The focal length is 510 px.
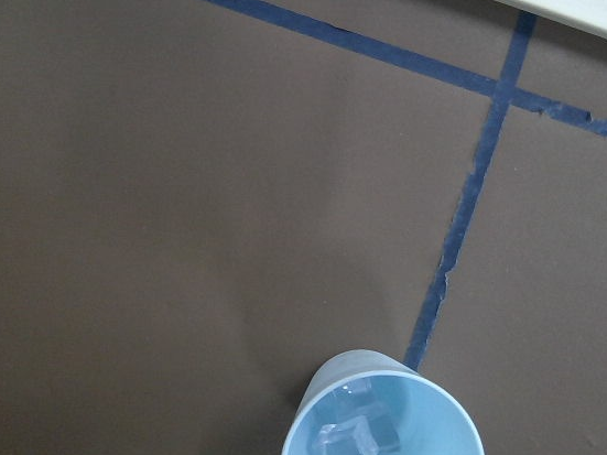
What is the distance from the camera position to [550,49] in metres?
0.273

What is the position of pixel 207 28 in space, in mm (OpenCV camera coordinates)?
(-51, -105, 273)

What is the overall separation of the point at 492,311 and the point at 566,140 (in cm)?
10.0

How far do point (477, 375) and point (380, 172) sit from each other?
0.394ft

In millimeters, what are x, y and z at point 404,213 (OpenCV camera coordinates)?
(54, -8, 272)

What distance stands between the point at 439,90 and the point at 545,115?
0.193 feet

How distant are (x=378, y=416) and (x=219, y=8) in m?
0.231

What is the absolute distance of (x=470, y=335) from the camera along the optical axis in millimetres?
272

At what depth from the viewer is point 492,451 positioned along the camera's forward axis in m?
0.271

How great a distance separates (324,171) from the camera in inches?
10.72

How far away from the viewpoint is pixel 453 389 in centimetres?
27.2

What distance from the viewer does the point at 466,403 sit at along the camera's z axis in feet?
0.892

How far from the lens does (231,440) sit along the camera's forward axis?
0.889 ft

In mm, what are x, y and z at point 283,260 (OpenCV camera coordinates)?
(-10, 18, 272)

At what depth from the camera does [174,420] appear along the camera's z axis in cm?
27.1

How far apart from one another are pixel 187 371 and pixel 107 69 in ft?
0.541

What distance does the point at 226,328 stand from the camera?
0.891 ft

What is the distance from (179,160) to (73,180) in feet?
0.185
